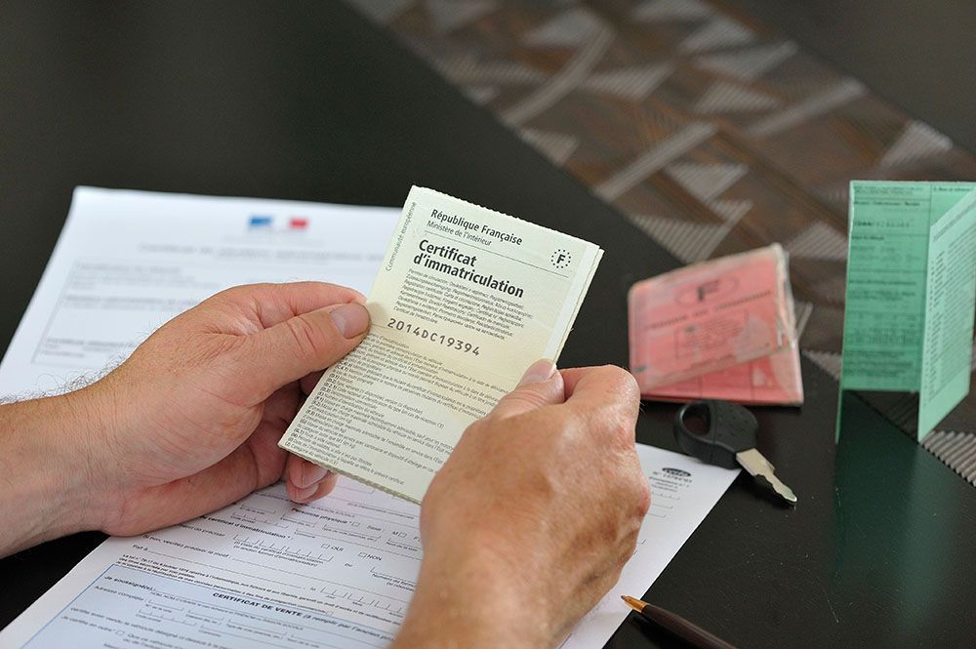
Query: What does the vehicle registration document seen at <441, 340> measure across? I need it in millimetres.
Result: Just about 87 mm.
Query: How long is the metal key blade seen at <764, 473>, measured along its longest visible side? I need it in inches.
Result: My estimate is 1.6 in.
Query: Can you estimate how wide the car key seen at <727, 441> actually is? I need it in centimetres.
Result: About 3.5 cm across.
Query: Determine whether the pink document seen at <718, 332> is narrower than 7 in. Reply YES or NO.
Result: YES
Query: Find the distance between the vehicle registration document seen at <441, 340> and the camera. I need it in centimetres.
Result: Depth: 88.2 cm.
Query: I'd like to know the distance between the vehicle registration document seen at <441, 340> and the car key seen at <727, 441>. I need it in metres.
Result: ~0.170 m
